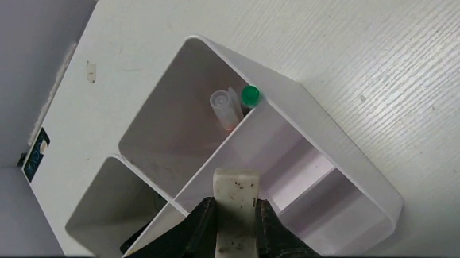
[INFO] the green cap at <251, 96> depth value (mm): 164
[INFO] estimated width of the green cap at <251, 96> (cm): 1
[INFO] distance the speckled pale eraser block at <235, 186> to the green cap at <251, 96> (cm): 5
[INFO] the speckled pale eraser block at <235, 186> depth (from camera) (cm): 14
